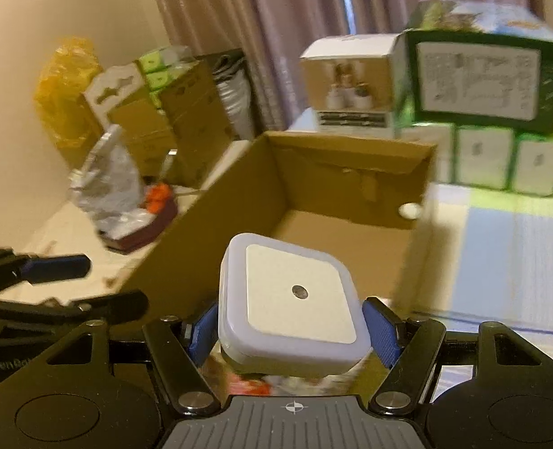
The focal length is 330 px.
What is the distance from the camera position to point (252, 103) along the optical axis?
1.639 m

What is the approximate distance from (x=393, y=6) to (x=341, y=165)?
1164mm

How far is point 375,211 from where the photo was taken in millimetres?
405

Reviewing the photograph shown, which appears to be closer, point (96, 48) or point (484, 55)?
point (484, 55)

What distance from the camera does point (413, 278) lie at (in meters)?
0.266

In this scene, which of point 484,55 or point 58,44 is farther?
point 58,44

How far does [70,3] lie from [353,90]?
1.571m

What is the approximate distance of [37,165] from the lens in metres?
1.248

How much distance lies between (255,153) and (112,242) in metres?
0.791

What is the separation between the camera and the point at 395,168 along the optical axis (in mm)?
343

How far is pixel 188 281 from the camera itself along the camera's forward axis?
0.344 m

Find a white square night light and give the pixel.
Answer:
(293, 307)

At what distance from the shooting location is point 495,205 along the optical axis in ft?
1.276

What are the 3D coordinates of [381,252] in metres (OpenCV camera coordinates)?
(0.126, 0.033, 0.390)

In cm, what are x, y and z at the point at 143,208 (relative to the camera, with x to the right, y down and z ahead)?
(-44.2, -5.3, 106.5)

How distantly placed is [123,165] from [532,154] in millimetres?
1111

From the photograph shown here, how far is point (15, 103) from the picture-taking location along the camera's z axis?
106.8 centimetres

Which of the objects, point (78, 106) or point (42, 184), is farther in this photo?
point (42, 184)
